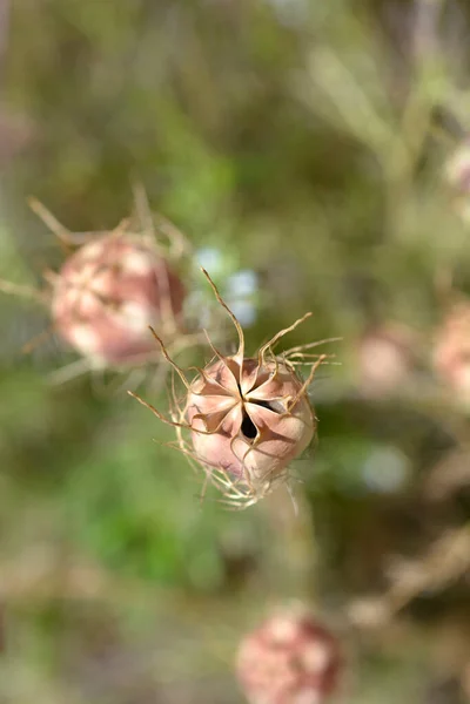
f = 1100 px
> More than 5 inches between the camera and the dried seed pod located at (247, 417)? (Y/N)
Y
> Are the camera and the spot at pixel (229, 440) more than 3 inches apart? (Y/N)
Y
> Which is nearer to the camera, would you say: the spot at pixel (240, 385) or the spot at pixel (108, 285)? Use a full sentence.
Between the spot at pixel (240, 385) and the spot at pixel (108, 285), the one closer to the camera is the spot at pixel (240, 385).
> How far does the spot at pixel (89, 330) lie from the point of view of this shot? Use a full sentence.
The spot at pixel (89, 330) lies at roughly 9.8 inches from the camera.
> Between the dried seed pod located at (247, 417) and the spot at pixel (240, 385), how far is it? Use a full sentence.
A string stretched from the spot at pixel (240, 385) to the dried seed pod located at (247, 417) would measure 0.2 inches.
> What's the spatial distance between the spot at pixel (89, 330) and the spot at pixel (108, 285)? Use a full sentence.
The spot at pixel (89, 330) and the spot at pixel (108, 285) are 0.4 inches apart.
